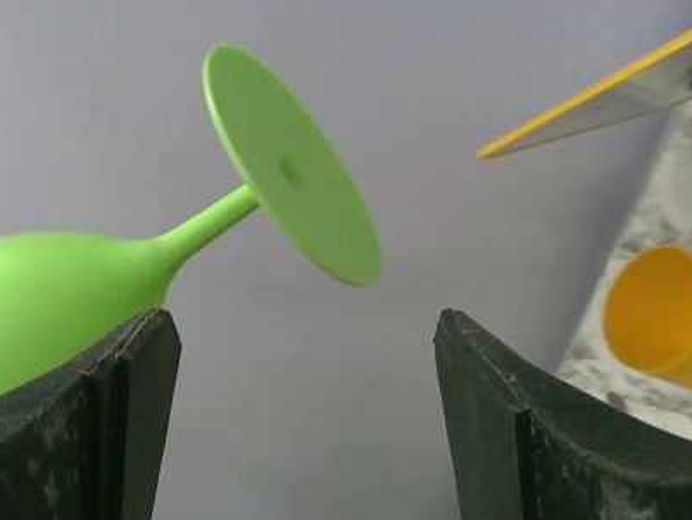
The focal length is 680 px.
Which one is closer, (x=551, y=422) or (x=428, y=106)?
(x=551, y=422)

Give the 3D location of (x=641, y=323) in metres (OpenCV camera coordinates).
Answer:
(0.199, 0.043, 0.461)

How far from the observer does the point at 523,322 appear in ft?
2.50

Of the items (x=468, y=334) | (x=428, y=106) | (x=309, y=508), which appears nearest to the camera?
(x=468, y=334)

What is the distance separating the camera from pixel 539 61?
707 millimetres

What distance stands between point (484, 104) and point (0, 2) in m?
0.46

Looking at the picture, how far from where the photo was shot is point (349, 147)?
666 millimetres

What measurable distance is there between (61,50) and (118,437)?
0.55 meters

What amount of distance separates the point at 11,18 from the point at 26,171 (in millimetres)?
130

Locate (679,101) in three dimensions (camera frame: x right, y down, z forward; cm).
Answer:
(30.7, -14.6, 62.1)

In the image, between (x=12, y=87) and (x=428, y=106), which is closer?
(x=12, y=87)

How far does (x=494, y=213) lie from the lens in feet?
2.38

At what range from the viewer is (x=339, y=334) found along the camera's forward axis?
2.300 ft

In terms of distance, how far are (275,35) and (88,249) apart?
48.2cm

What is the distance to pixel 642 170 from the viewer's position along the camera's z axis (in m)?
0.77

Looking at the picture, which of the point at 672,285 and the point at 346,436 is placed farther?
the point at 346,436

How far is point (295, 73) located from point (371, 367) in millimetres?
310

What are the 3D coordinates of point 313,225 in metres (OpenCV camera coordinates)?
(-0.008, -0.009, 0.172)

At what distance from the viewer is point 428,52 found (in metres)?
0.67

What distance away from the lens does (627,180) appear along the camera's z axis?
765mm

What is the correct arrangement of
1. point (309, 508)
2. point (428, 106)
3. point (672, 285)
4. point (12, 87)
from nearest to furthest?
point (672, 285) → point (12, 87) → point (428, 106) → point (309, 508)

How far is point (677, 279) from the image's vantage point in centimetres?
45.0

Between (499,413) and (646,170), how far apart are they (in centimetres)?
75.8
